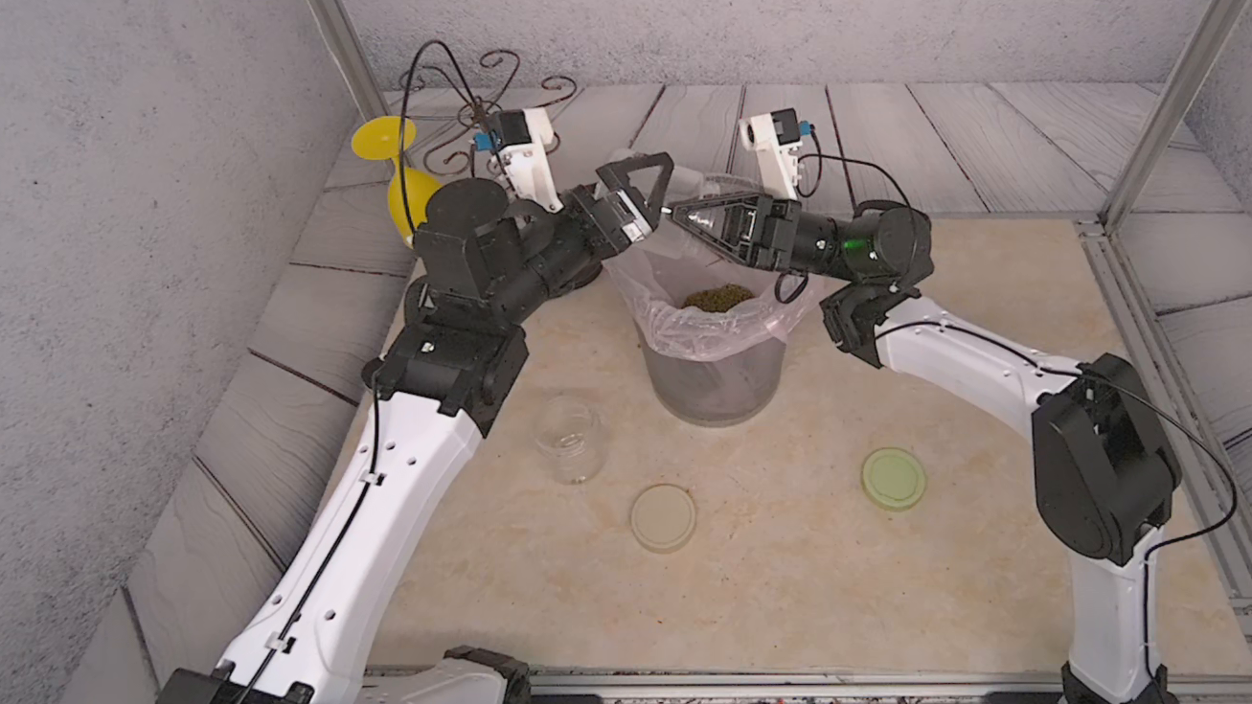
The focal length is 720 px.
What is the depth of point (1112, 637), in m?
0.593
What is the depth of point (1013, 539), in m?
0.883
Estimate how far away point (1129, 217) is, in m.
1.235
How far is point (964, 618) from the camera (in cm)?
82.4
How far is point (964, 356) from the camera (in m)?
0.598
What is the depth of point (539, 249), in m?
0.571
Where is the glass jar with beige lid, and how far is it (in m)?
(573, 448), 0.867 m
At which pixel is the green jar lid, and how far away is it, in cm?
(891, 476), 92.6 cm
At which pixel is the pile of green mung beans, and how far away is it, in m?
(729, 295), 1.028 m
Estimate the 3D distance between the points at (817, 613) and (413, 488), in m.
0.546
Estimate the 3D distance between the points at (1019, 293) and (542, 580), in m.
0.808
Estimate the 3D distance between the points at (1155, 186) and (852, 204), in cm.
48.6
